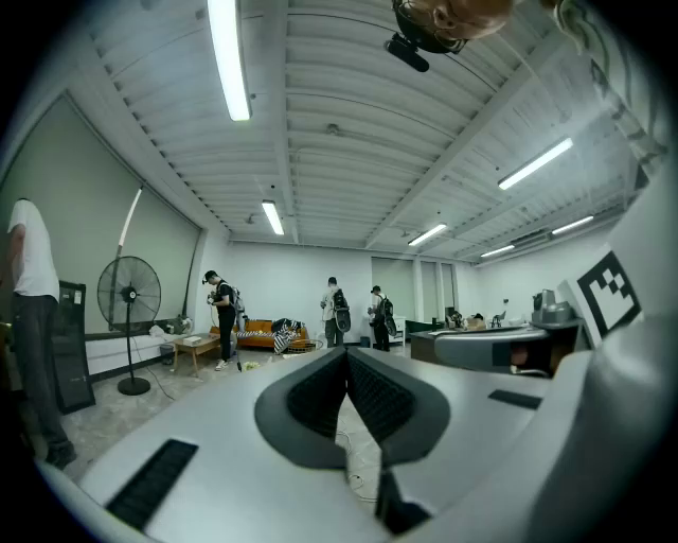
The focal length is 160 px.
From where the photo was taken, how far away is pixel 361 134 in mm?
1401

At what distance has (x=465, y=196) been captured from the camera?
221.6cm

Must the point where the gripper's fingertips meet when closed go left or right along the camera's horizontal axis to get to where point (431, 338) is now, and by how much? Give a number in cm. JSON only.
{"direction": "right", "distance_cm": 94.8}

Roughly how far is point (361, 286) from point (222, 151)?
13.190 ft

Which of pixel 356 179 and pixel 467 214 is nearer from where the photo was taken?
pixel 356 179

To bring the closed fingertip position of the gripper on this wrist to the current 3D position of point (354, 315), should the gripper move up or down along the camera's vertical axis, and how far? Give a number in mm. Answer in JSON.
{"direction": "down", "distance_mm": 1128}

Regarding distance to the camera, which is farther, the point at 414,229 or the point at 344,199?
the point at 414,229

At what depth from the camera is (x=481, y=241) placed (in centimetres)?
382.9

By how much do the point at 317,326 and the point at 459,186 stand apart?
4.123 metres

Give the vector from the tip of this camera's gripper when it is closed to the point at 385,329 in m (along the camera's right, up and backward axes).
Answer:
(0.971, -1.270, -3.321)

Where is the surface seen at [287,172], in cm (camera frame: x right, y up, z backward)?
(-68.8, 125.4, -179.3)

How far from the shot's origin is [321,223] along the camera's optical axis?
11.261ft

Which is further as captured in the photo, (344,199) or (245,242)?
(245,242)

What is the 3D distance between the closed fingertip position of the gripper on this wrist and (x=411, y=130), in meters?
2.069

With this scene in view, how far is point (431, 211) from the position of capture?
2.792 metres

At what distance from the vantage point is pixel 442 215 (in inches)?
113.70

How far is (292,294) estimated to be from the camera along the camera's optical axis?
3.923 m

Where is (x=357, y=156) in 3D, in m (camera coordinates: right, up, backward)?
(0.192, 1.392, -1.701)

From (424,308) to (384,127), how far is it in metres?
4.924

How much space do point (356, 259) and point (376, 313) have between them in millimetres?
1642

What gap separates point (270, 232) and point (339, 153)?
9.407ft

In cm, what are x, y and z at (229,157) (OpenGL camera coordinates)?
(-143.4, 144.9, -154.0)

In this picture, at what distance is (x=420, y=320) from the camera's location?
4546 millimetres

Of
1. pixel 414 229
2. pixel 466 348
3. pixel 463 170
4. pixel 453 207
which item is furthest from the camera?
pixel 414 229

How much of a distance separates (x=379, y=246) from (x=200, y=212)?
4.383 meters

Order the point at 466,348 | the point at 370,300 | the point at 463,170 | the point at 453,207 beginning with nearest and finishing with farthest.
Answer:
1. the point at 466,348
2. the point at 463,170
3. the point at 453,207
4. the point at 370,300

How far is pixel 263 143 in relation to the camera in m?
1.448
